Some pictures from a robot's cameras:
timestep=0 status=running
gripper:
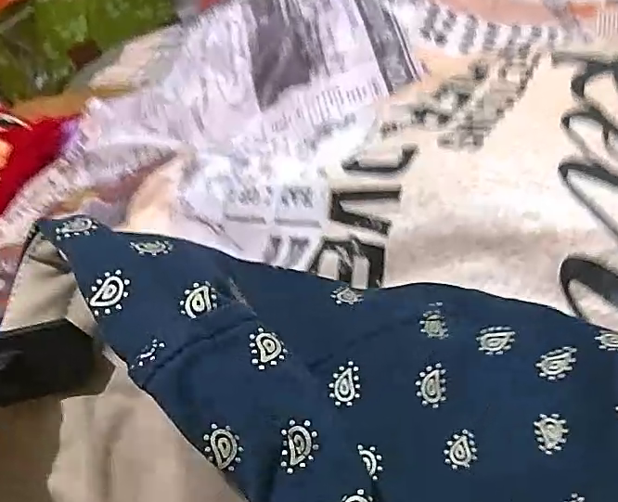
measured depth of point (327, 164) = 31 centimetres
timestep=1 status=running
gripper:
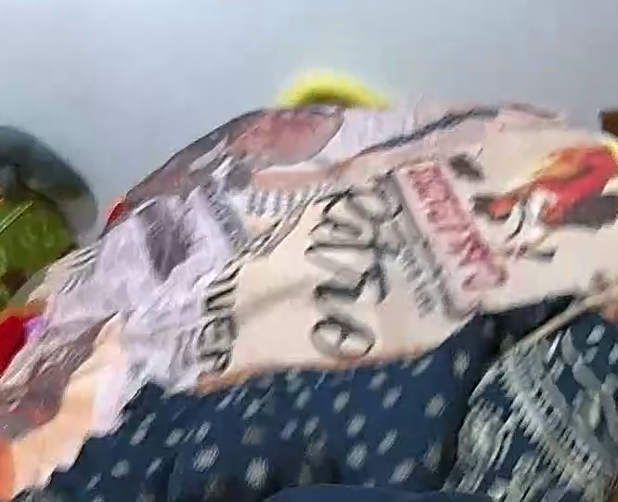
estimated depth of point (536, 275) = 42 centimetres
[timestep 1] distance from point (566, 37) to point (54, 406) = 148 centimetres
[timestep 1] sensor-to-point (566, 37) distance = 138 centimetres
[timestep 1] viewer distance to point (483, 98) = 152 centimetres
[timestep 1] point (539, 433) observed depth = 26 centimetres
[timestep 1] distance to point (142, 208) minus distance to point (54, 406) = 30 centimetres
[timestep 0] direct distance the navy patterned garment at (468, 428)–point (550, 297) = 13 centimetres
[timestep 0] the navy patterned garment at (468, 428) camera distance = 11 centimetres
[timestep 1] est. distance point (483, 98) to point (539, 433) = 142 centimetres
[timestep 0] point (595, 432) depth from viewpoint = 11 centimetres
